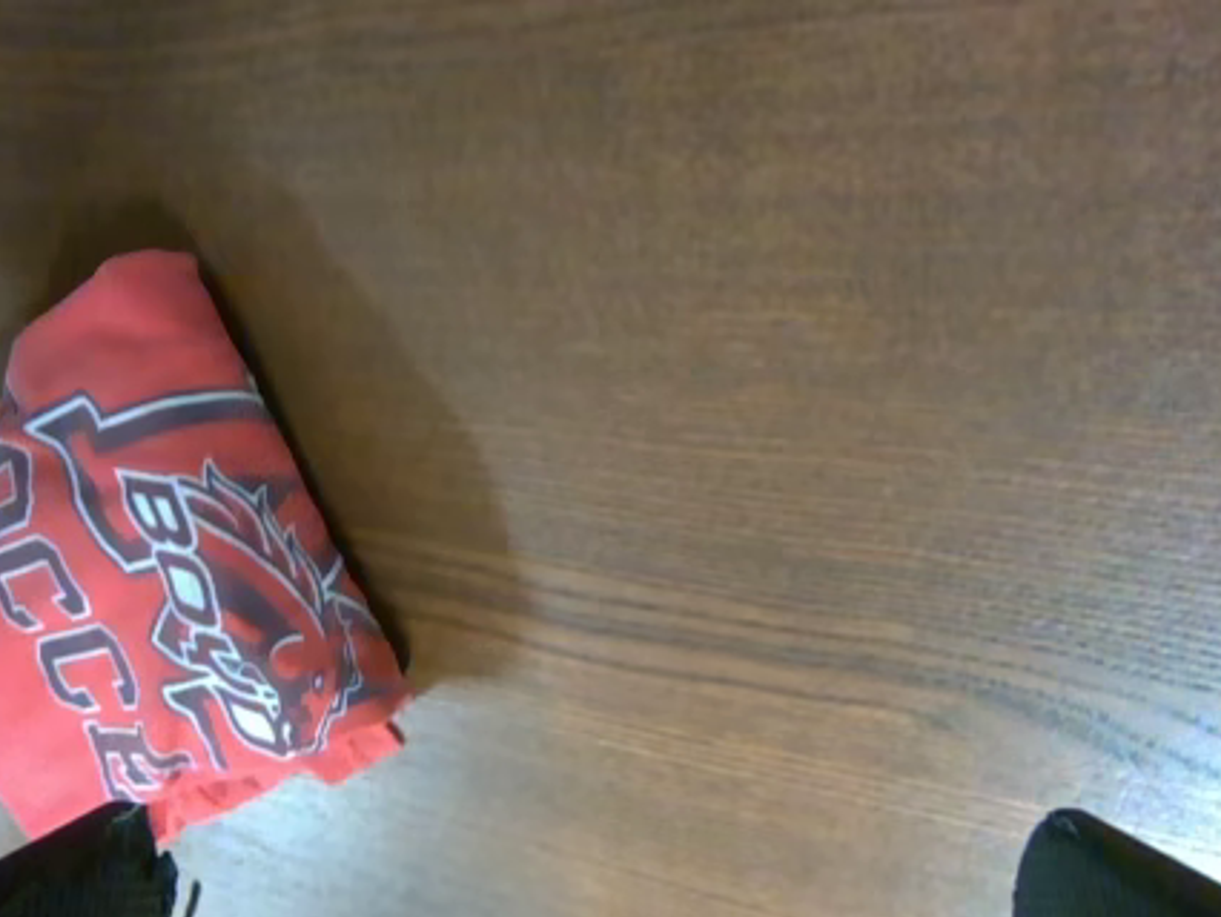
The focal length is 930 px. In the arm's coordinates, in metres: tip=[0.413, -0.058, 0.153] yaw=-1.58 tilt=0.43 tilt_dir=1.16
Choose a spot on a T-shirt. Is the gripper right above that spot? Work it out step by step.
T-shirt: at (144, 643)
Where the gripper would land: (839, 496)
Offset right in the image: about -0.199 m
Offset up in the image: about -0.057 m
Image right, in the arm's axes = (cos(yaw), sin(yaw)) = (cos(-1.58), sin(-1.58)) = (-0.009, -1.000)
Image up, in the arm's axes = (-sin(yaw), cos(yaw)) = (1.000, -0.009)
Move = offset right * image right + offset up * image up = -0.199 * (-0.009, -1.000) + (-0.057) * (1.000, -0.009) = (-0.055, 0.200) m
Goal = tip + move = (0.413, -0.058) + (-0.055, 0.200) = (0.358, 0.142) m
Distance to move = sqrt((-0.055)^2 + 0.200^2) = 0.207 m
Lined up (within 0.02 m)? 0.207 >= 0.02, so no
